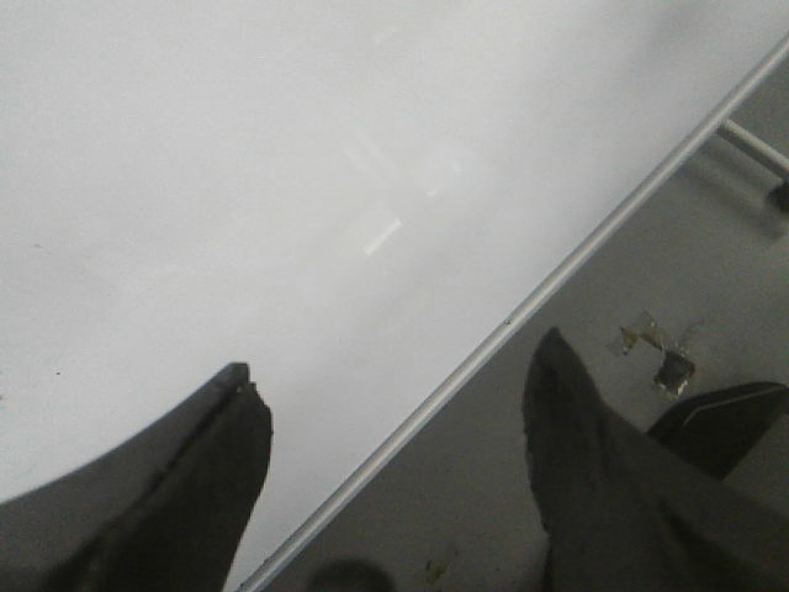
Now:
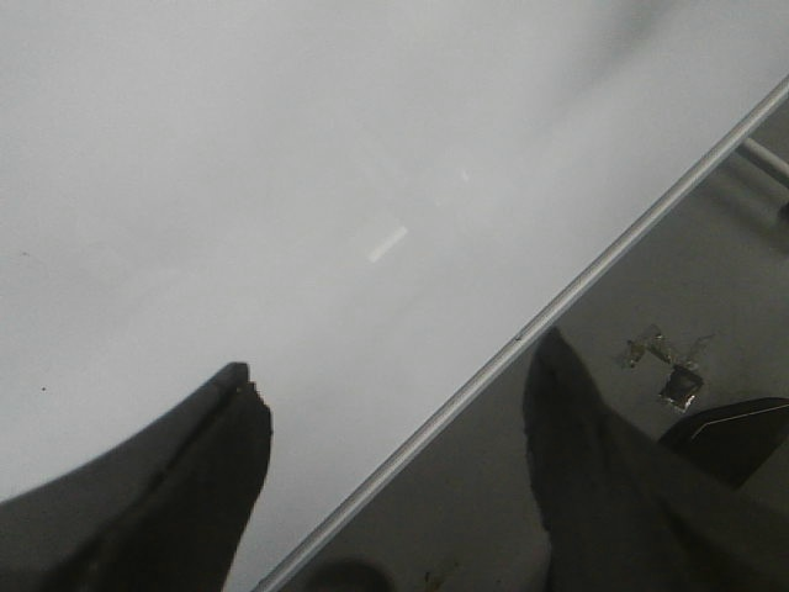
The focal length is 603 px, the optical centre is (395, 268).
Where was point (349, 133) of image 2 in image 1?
[339, 128]
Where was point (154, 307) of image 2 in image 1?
[154, 301]
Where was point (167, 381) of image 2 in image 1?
[167, 373]
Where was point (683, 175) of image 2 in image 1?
[667, 163]
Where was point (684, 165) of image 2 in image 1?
[668, 153]
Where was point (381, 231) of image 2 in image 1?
[373, 222]
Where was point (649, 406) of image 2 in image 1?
[642, 392]
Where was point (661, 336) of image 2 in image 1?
[653, 322]
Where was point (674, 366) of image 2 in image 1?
[667, 353]
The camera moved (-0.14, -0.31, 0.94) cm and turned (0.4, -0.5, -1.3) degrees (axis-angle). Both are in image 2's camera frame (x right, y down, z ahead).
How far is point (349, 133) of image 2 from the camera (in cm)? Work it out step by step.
In image 1: (339, 128)
Lens distortion: small
Without the rotation = (339, 128) rotated by (-0.4, 0.5, 1.3) degrees = (348, 131)
Parallax in y = 131 − 133 = -2 px, too small to triangulate
Depth by eye ≈ 31.4 cm
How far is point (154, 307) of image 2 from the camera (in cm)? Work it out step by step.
In image 1: (154, 301)
Lens distortion: small
Without the rotation = (154, 301) rotated by (-0.4, 0.5, 1.3) degrees = (159, 300)
Parallax in y = 300 − 307 = -7 px, too small to triangulate
Depth by eye ≈ 30.2 cm
